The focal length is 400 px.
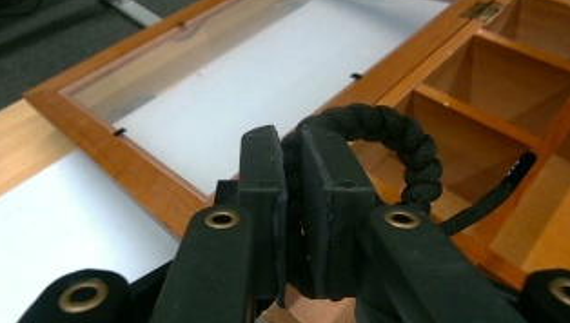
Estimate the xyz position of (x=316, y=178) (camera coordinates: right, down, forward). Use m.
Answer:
(0.007, 0.004, 0.089)

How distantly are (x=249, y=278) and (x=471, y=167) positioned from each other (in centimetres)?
16.8

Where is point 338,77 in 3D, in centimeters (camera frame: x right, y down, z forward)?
(3.6, -5.8, 27.7)

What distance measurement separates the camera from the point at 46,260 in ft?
0.617

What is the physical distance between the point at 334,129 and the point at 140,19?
163.4cm

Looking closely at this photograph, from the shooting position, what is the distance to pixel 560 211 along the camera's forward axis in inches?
8.19

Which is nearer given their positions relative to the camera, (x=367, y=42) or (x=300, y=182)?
(x=300, y=182)

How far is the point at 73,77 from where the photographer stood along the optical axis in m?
0.261

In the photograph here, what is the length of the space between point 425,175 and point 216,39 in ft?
0.754

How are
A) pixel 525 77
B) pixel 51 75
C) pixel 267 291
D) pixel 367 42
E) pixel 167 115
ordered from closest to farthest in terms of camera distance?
pixel 267 291 < pixel 525 77 < pixel 167 115 < pixel 367 42 < pixel 51 75

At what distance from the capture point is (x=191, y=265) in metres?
0.063

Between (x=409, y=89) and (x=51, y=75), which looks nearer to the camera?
(x=409, y=89)

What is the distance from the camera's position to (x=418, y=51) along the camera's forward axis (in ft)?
0.723

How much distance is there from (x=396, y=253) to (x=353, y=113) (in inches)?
2.24

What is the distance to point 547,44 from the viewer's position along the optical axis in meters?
0.262

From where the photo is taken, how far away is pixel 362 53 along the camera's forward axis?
293 mm

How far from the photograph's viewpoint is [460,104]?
18.7cm

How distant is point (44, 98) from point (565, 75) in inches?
11.60

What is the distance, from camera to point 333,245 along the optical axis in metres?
0.082

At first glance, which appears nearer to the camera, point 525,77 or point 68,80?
point 525,77

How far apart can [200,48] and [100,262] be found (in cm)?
17.1

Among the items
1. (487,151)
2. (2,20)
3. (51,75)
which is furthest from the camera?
(2,20)

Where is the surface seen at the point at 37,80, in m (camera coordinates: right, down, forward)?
(-0.858, -0.280, 1.321)
